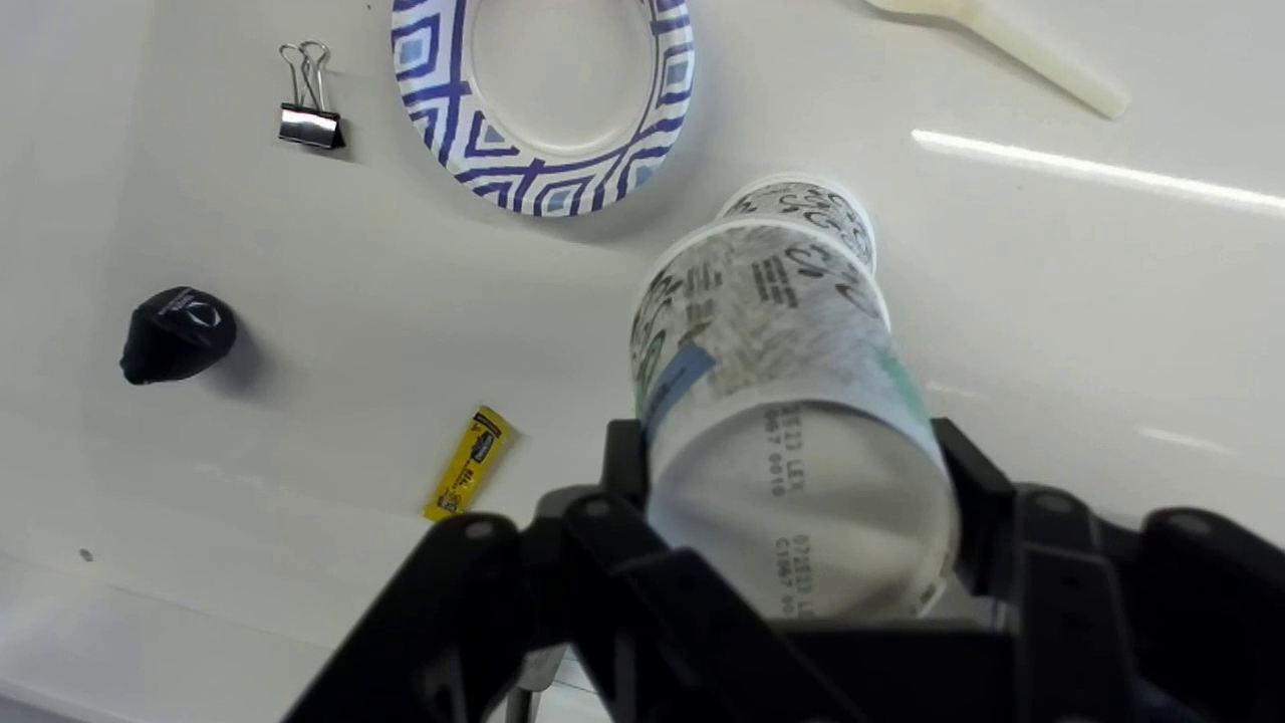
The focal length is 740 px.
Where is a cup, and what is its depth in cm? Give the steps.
Pixel: (800, 483)
Edge pixels: (646, 437), (922, 405)
Size in pixels = √((922 − 646)² + (437 − 405)²) = 278 px
Real size ≈ 5.5 cm
Depth = focal length × real size ÷ size in pixels = 740 × 5.5 ÷ 278 = 14.6 cm
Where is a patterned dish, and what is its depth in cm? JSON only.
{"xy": [537, 184], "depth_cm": 38.8}
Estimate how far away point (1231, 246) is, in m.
0.35
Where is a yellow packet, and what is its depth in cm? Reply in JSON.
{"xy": [488, 433], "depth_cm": 48.9}
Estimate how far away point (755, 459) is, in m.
0.14
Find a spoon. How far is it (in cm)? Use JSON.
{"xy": [1095, 86], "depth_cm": 33.6}
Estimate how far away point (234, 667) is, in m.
0.62
